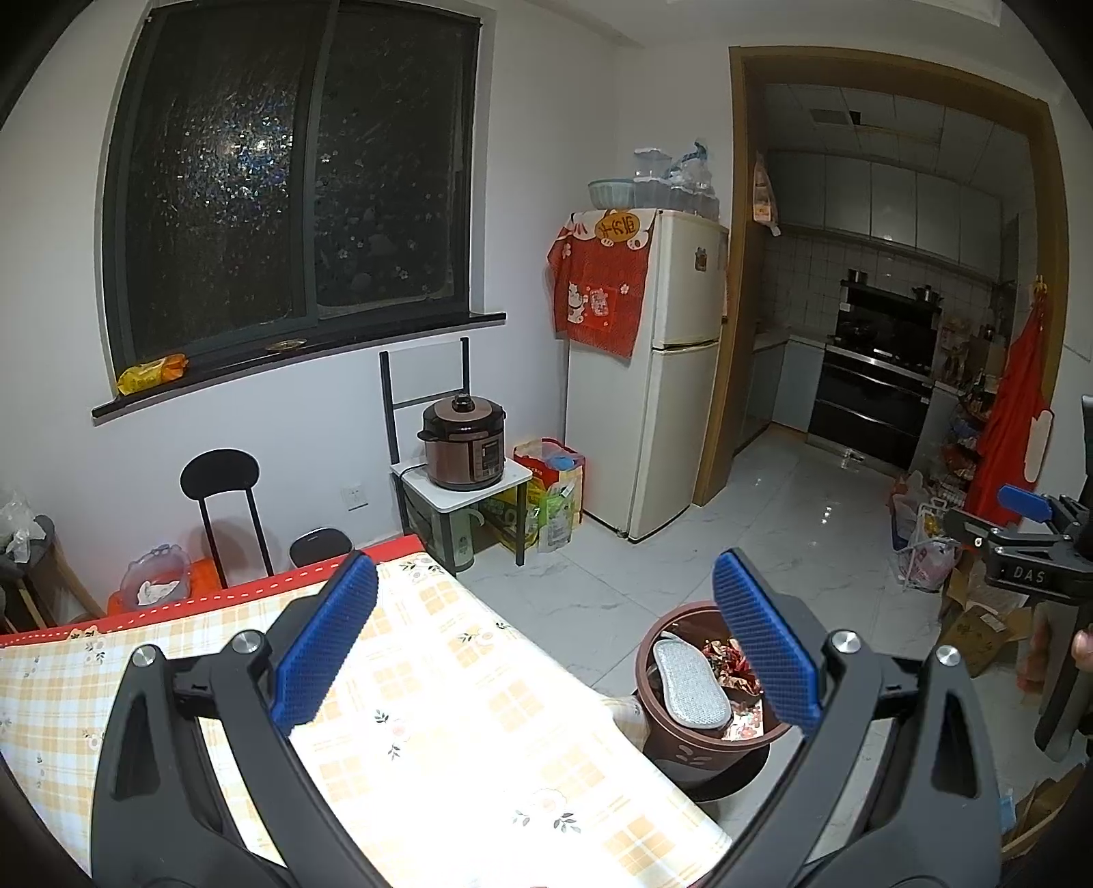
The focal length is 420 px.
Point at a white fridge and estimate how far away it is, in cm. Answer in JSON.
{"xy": [635, 417], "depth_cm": 160.4}
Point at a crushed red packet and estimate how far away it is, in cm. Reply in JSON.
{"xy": [730, 667], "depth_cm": 54.8}
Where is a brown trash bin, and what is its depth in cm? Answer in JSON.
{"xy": [688, 757], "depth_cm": 40.4}
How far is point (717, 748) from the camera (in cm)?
36.4
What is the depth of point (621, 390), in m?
1.621
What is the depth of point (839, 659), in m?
0.062
